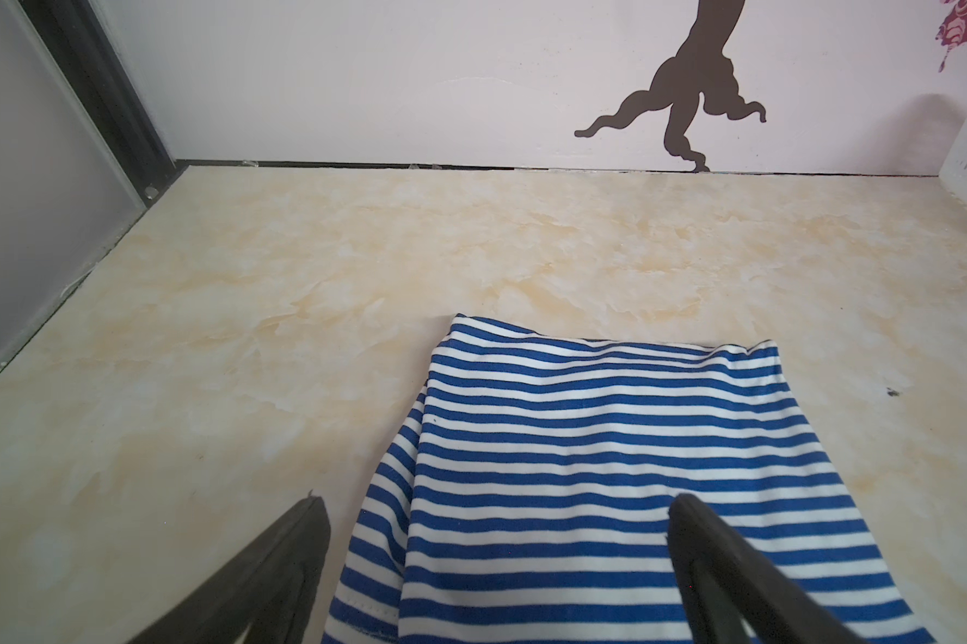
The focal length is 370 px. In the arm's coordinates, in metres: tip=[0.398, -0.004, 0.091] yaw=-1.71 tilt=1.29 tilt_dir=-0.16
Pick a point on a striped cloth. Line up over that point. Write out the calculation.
Striped cloth: at (555, 438)
Where the gripper would land: (477, 599)
Error right in the picture: about 0.040 m
Error up in the picture: about 0.067 m
Picture right, in the arm's axes = (cos(yaw), sin(yaw)) = (cos(-1.71), sin(-1.71)) = (-0.139, -0.990)
Picture up, in the arm's axes = (-sin(yaw), cos(yaw)) = (0.990, -0.139)
Move = error right * picture right + error up * picture up = 0.040 * (-0.139, -0.990) + 0.067 * (0.990, -0.139) = (0.061, -0.049) m
Target = tip + move = (0.398, -0.004) + (0.061, -0.049) = (0.459, -0.053) m
Length of the move = sqrt(0.061^2 + (-0.049)^2) = 0.078 m
Lined up already (within 0.02 m)? 0.078 >= 0.02, so no
